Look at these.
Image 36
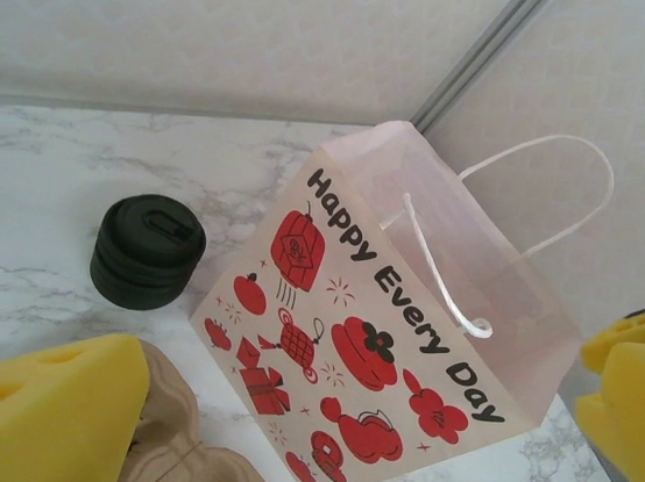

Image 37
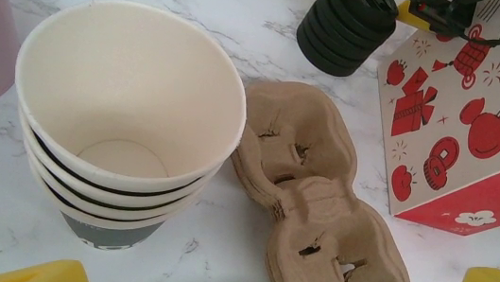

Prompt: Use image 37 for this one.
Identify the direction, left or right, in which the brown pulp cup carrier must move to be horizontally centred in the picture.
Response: left

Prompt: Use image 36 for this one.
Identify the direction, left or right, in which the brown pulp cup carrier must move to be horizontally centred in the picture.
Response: right

